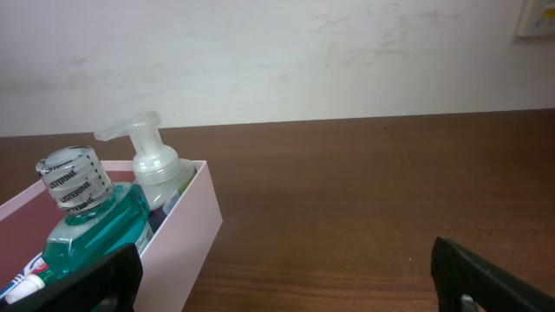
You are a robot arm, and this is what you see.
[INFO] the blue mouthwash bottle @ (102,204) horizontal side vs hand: left
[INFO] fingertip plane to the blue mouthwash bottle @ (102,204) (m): 0.082
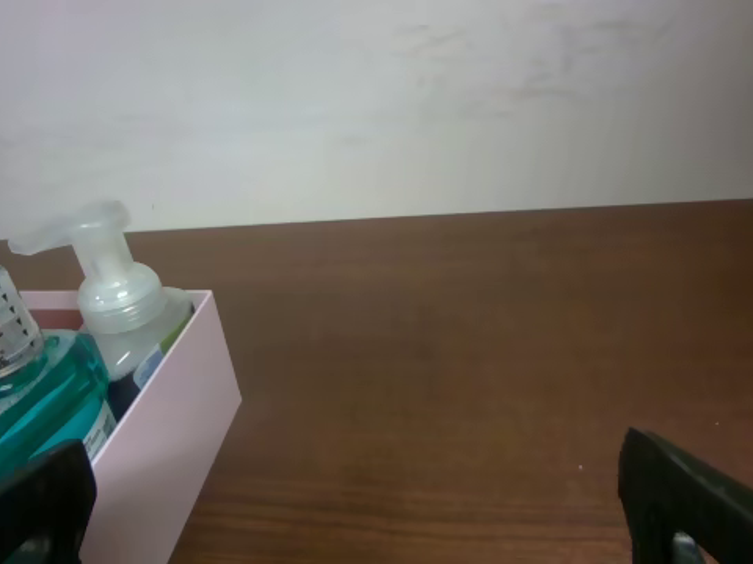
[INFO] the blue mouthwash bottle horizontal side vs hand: left
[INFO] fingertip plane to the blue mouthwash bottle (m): 0.082
